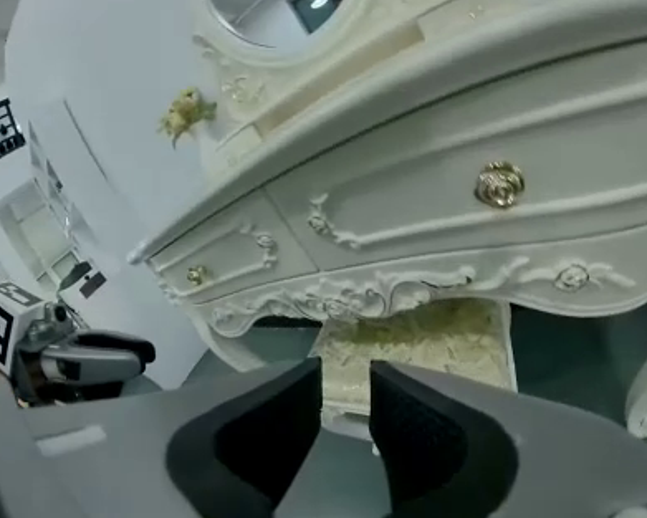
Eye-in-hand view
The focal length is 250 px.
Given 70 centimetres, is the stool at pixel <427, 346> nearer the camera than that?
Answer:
yes
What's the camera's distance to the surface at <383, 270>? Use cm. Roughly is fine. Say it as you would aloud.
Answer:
twenty-five centimetres
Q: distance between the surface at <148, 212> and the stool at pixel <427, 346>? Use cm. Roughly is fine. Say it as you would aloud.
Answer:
one hundred fifty centimetres
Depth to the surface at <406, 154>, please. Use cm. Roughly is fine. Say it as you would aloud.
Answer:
sixteen centimetres
